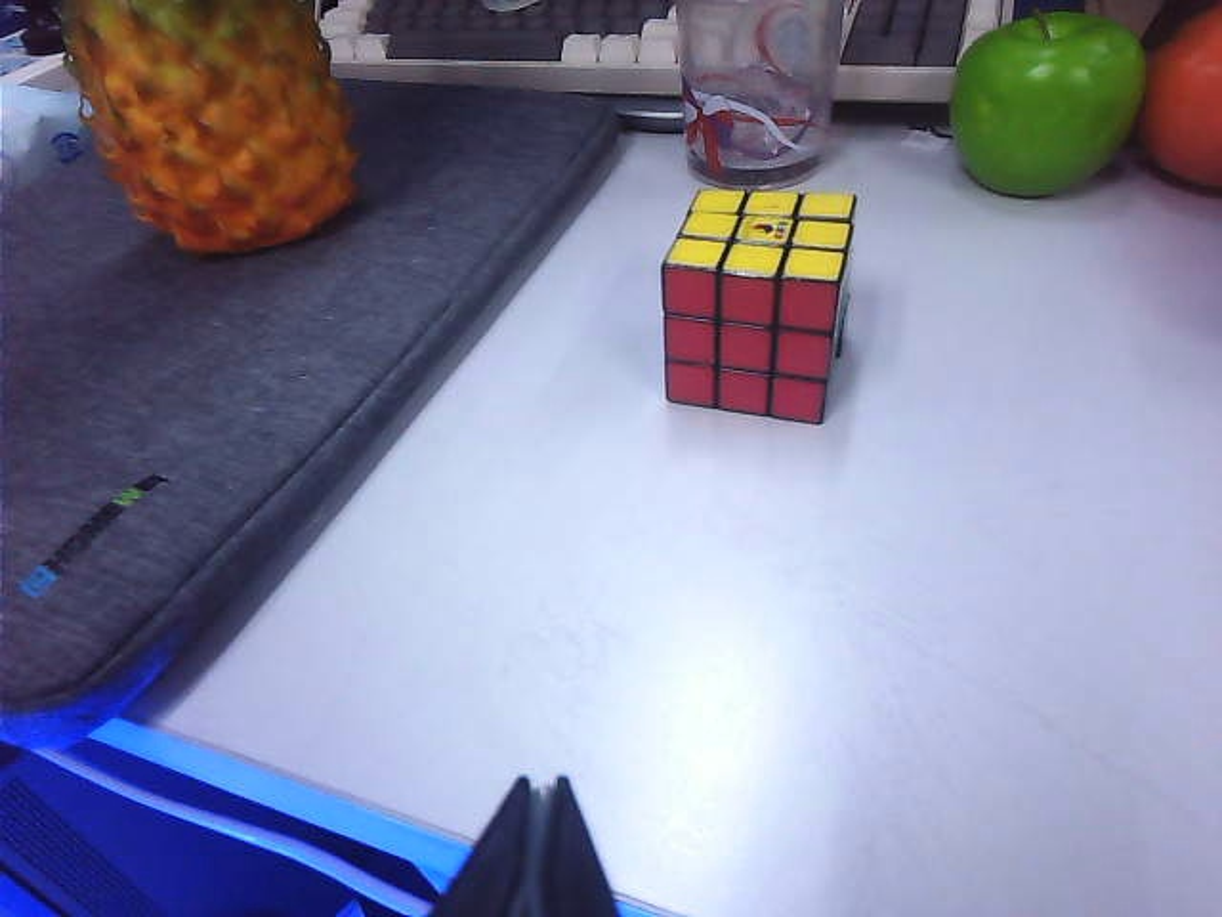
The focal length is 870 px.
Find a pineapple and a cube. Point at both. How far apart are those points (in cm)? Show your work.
Pineapple: at (218, 113), depth ≈ 33.7 cm
Cube: at (757, 262), depth ≈ 27.9 cm
Gap in the image plane ≈ 21.1 cm
Depth gap = 33.7 - 27.9 = 5.8 cm
Straight-line distance = √(gap in the image plane² + depth gap²) = √(21.1² + 5.8²) = 21.9 cm
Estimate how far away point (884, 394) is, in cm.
31.5
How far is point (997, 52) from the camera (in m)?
0.39
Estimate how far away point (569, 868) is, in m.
0.08
